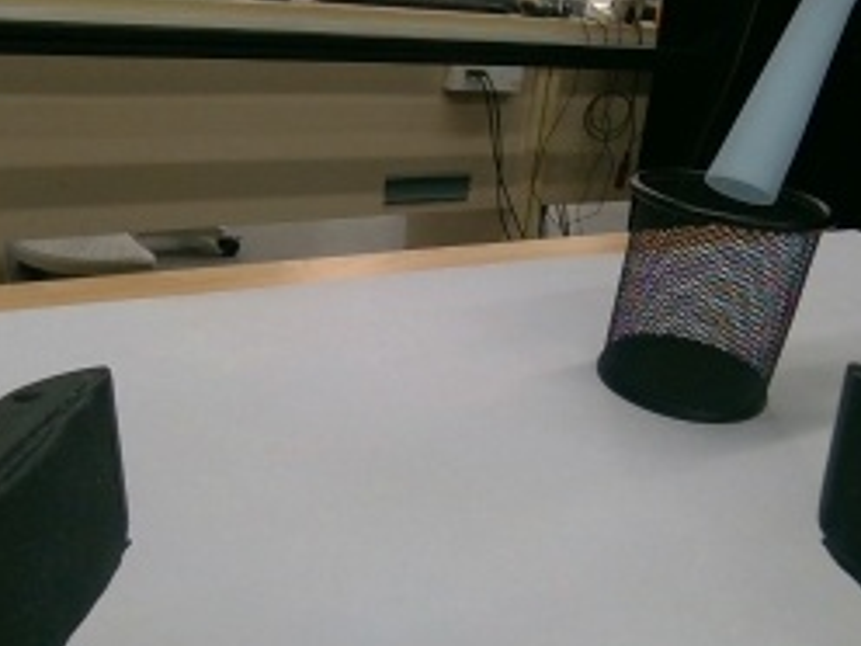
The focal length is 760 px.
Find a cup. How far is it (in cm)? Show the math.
Pixel: (716, 258)
Opposite edges: (623, 281), (789, 315)
Size in the image = √((789 - 623)² + (315 - 281)²) = 169 px
Physical size ≈ 7.3 cm
Depth = focal length · physical size / size in the image = 760 · 7.3 / 169 = 32.8 cm
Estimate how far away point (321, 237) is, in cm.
205.1
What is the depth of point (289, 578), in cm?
24.0
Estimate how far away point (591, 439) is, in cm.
32.8
